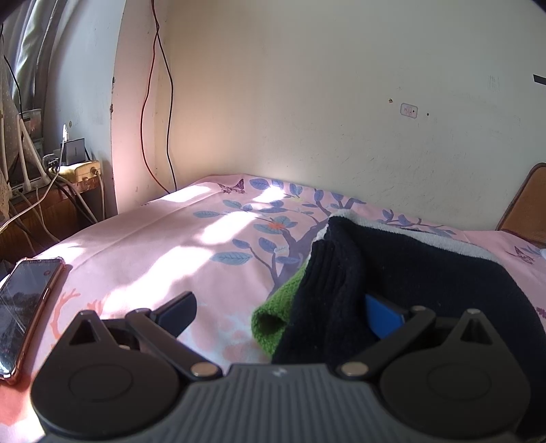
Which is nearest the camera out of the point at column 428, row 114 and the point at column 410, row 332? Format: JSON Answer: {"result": "point at column 410, row 332"}
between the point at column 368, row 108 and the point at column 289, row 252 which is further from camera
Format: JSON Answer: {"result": "point at column 368, row 108"}
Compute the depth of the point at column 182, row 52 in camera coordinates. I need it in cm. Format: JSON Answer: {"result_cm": 46.5}
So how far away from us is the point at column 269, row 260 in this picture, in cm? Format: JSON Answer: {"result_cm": 27.0}
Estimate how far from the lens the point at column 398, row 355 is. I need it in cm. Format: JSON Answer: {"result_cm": 6.6}
